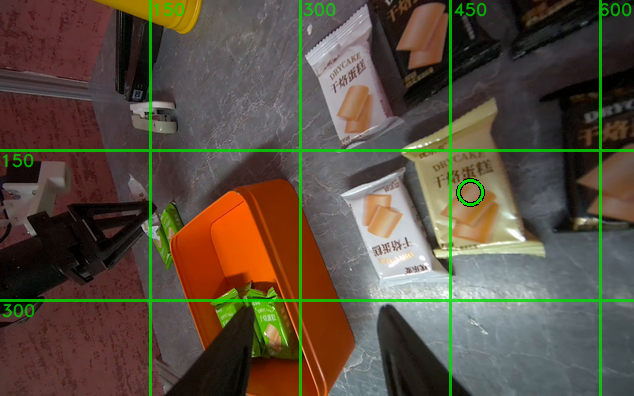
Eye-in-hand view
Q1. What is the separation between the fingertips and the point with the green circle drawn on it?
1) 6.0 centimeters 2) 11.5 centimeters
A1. 2) 11.5 centimeters

